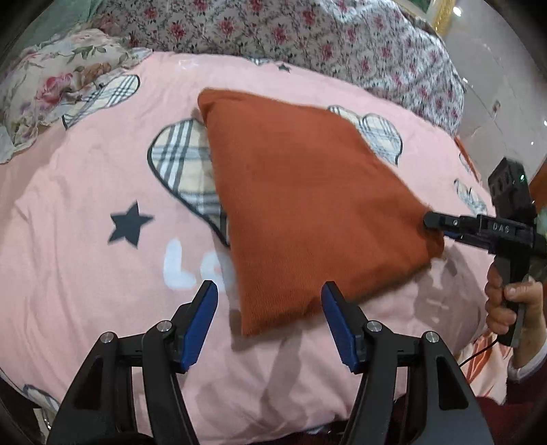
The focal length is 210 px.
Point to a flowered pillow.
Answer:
(51, 86)

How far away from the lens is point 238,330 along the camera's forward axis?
0.136m

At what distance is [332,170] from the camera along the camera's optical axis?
21.2 centimetres

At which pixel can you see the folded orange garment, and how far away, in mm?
(308, 205), 177 mm

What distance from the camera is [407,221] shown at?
0.204 meters

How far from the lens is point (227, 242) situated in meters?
0.173

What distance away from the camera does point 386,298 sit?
0.182 metres

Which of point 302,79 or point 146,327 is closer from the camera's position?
point 146,327

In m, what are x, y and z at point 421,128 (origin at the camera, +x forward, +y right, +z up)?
(0.508, 0.508, 0.331)

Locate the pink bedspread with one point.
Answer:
(85,274)

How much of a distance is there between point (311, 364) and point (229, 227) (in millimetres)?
123

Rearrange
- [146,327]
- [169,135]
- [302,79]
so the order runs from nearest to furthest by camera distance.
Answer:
[146,327] → [169,135] → [302,79]

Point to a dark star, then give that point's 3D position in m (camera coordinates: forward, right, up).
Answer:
(128, 224), at (0.156, -0.125, 0.003)

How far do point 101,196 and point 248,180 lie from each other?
154mm

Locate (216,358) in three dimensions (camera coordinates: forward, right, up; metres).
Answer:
(0.121, -0.037, -0.090)

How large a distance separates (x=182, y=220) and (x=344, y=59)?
660 millimetres

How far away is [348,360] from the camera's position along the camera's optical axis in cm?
6.5

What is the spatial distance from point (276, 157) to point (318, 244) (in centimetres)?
9.5

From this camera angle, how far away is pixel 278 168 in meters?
0.190

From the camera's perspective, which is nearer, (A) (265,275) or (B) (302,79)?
(A) (265,275)

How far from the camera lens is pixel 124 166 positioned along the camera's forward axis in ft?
0.623
